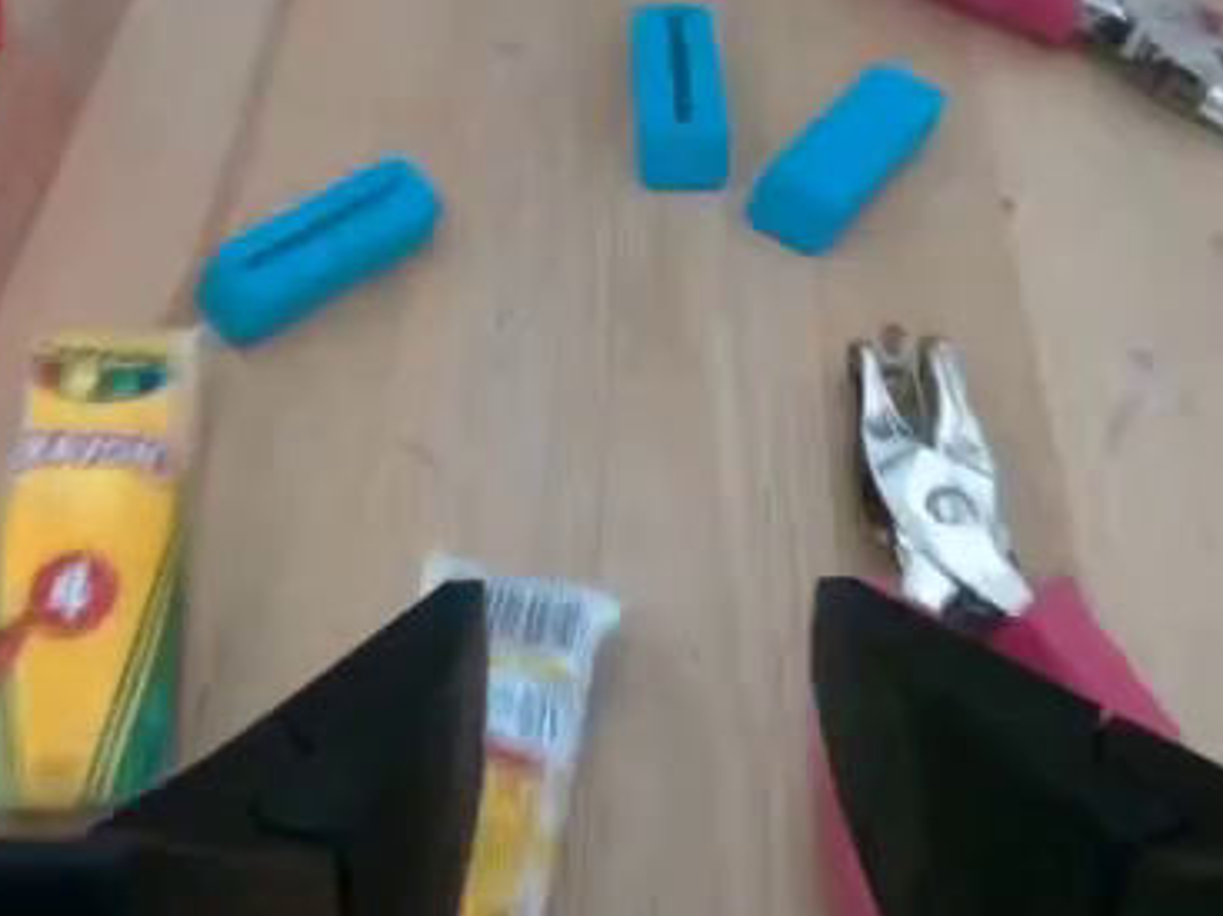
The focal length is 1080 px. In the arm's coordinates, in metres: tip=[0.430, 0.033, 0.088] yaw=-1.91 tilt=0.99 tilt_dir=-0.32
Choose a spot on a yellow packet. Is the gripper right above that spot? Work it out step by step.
Yellow packet: pixel (524, 764)
Where the gripper would land: (627, 861)
Gap right in the picture ≈ -0.017 m
Gap up in the picture ≈ 0.010 m
Picture right, in the arm's axes = (cos(yaw), sin(yaw)) = (cos(-1.91), sin(-1.91)) = (-0.333, -0.943)
Picture up, in the arm's axes = (-sin(yaw), cos(yaw)) = (0.943, -0.333)
Move = gap right · picture right + gap up · picture up = -0.017 · (-0.333, -0.943) + 0.010 · (0.943, -0.333) = (0.015, 0.013) m
Goal = tip + move = (0.430, 0.033) + (0.015, 0.013) = (0.445, 0.046) m
Distance to move = √(0.015² + 0.013²) = 0.01985 m
Lined up (within 0.02 m)? 0.01985 < 0.02, so yes
